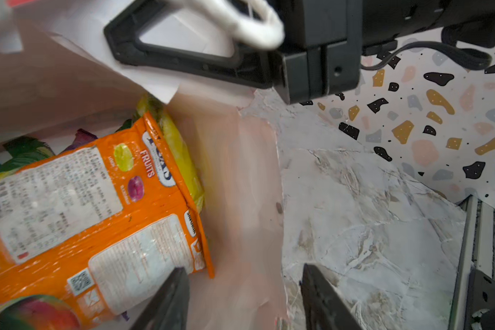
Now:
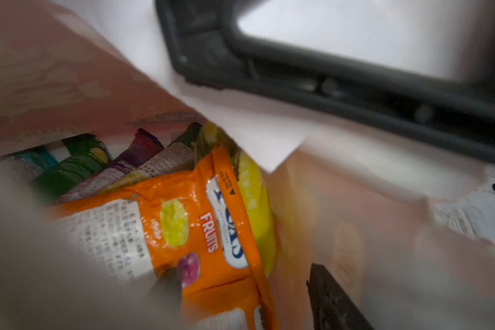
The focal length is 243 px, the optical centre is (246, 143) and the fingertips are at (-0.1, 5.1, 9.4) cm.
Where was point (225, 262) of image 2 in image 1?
[160, 183]
